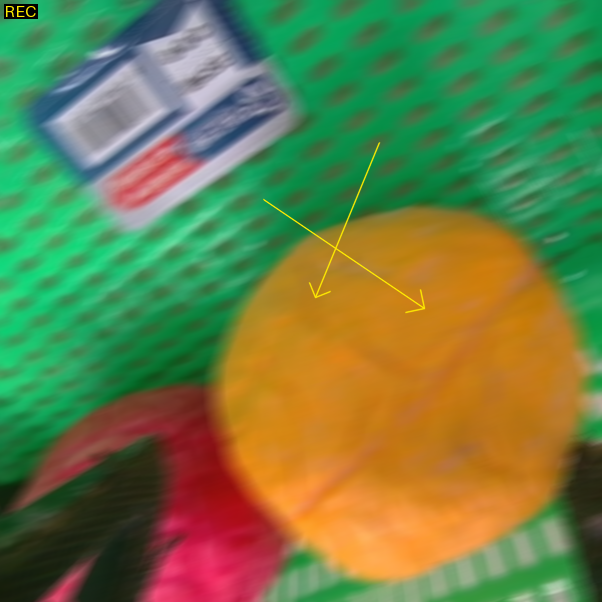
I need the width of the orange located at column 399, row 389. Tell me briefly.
Around 6.9 cm, I'd say.

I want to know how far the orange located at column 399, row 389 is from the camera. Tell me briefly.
7.9 cm or so.

